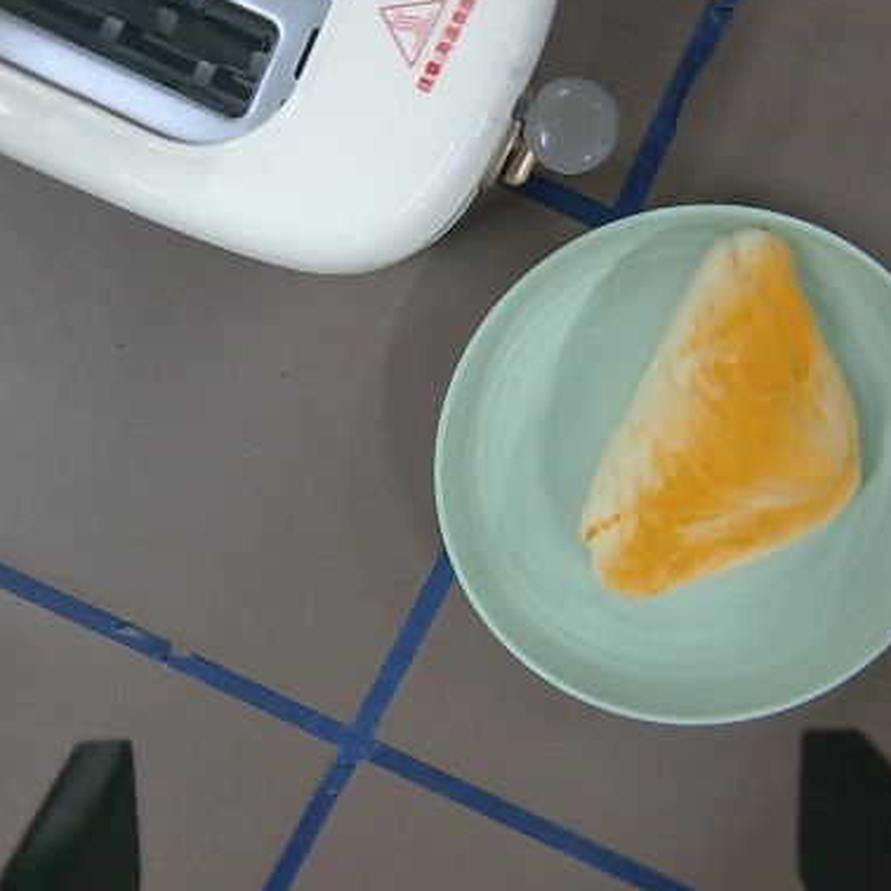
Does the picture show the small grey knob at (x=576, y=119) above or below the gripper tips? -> The small grey knob at (x=576, y=119) appears above the gripper tips in the picture.
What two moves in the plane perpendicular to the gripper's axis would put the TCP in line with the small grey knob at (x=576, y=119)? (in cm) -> The gripper should go 3.8cm right and 11.0cm up.
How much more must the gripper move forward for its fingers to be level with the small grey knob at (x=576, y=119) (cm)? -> Something like 12.9cm.
